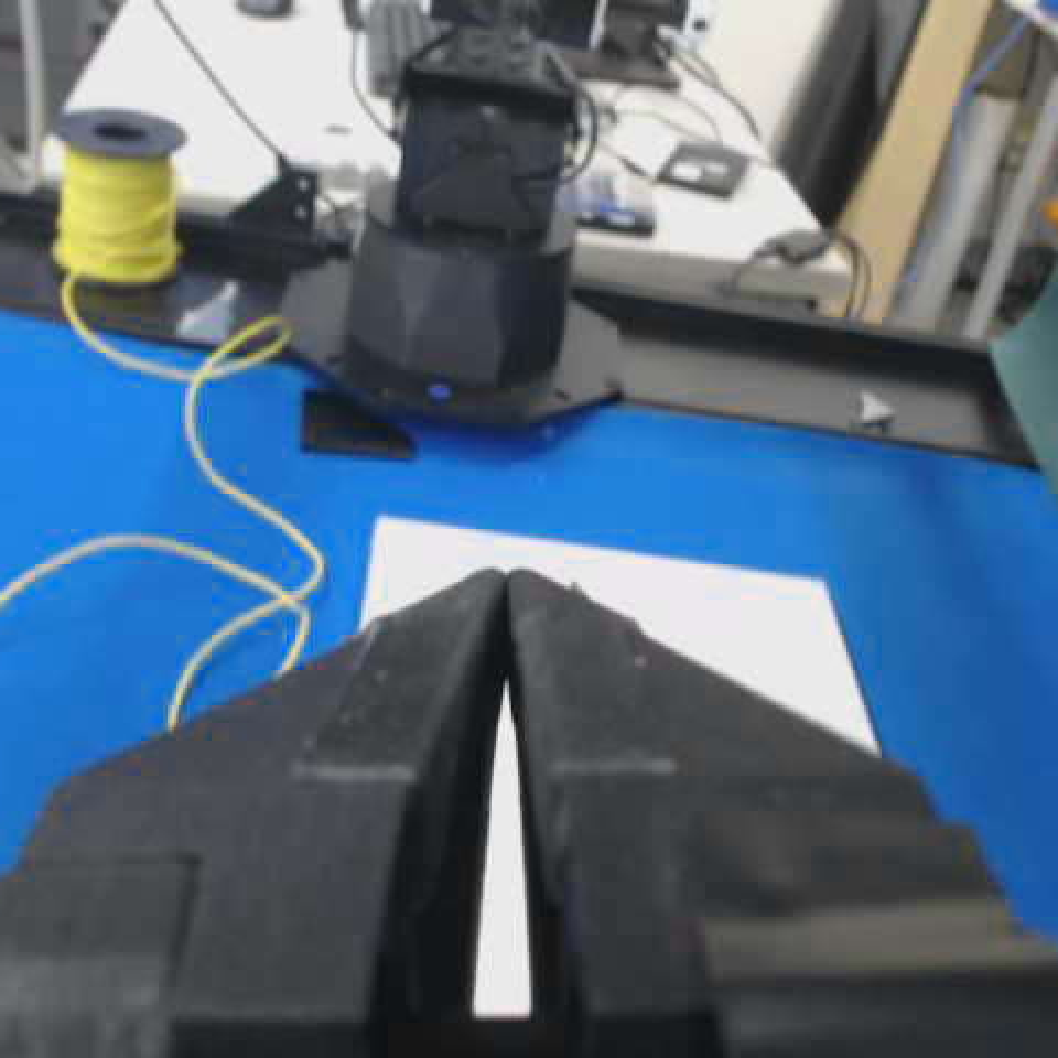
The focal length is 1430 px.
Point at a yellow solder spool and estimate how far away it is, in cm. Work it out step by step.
Position in the image: (122, 197)
Edges: (119, 109), (119, 287)
Size in the image = 287 - 109 = 178 px
Actual size ≈ 10.0 cm
Distance from the camera = focal length × actual size / size in the image = 1430 × 10.0 / 178 = 80.3 cm
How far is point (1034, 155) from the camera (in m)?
2.428
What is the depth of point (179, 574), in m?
0.573
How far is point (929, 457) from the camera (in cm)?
76.2
